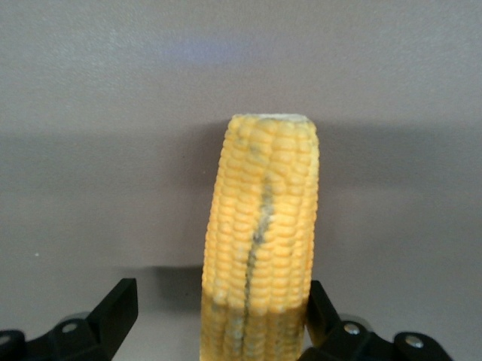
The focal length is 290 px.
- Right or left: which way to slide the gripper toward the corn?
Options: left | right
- right
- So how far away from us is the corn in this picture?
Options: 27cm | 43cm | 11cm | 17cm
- 11cm
